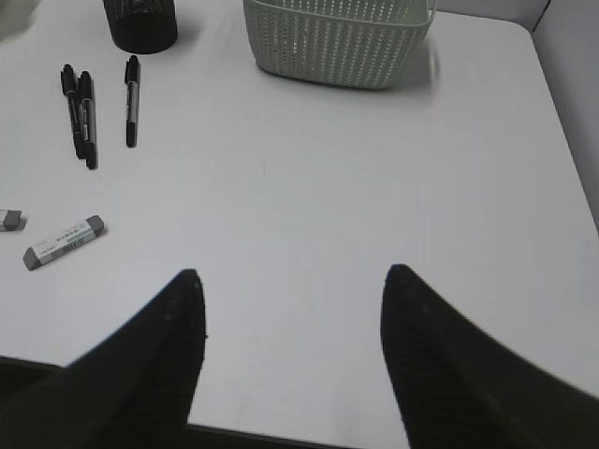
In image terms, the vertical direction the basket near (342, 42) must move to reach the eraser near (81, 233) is down.
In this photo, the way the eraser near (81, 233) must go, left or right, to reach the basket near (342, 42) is right.
